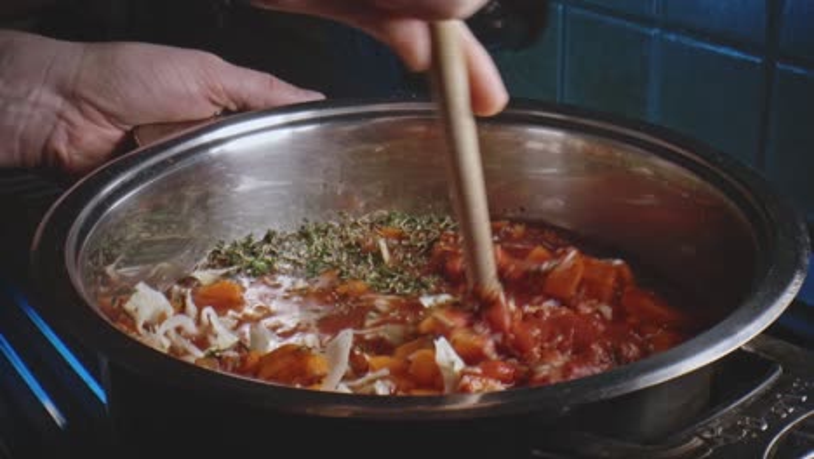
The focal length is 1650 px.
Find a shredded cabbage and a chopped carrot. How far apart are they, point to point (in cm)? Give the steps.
Shredded cabbage: at (338, 359), depth ≈ 69.6 cm
Chopped carrot: at (293, 365), depth ≈ 67.0 cm
Offset across the image ≈ 1.7 cm
Depth offset = 69.6 − 67.0 = 2.6 cm
Straight-line distance = √(offset across the image² + depth offset²) = √(1.7² + 2.6²) = 3.1 cm
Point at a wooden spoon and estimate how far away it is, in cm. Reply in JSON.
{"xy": [465, 157], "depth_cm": 66.2}
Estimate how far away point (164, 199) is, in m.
0.802
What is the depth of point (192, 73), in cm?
89.1
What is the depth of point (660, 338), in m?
0.737
